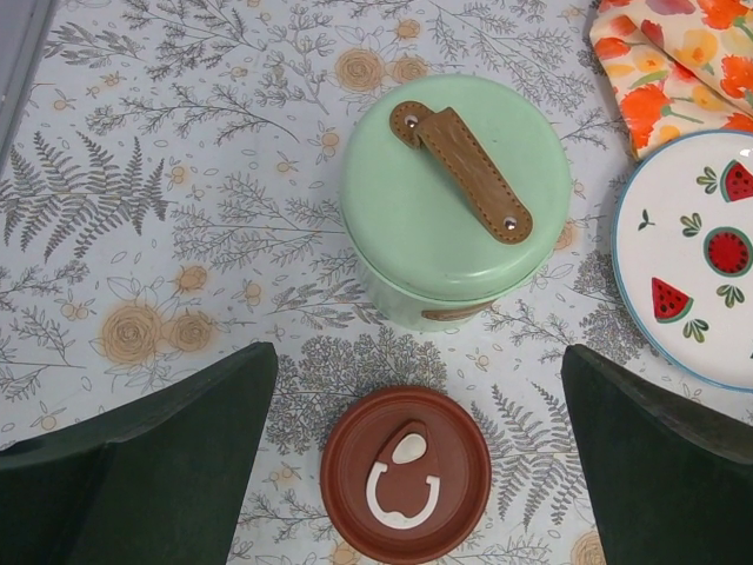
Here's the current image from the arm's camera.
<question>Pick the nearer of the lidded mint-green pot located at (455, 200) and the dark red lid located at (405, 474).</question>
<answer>lidded mint-green pot</answer>
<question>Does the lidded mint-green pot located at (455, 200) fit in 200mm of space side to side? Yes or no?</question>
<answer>yes</answer>
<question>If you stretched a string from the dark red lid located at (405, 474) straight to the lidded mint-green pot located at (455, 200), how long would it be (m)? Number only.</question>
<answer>0.197</answer>
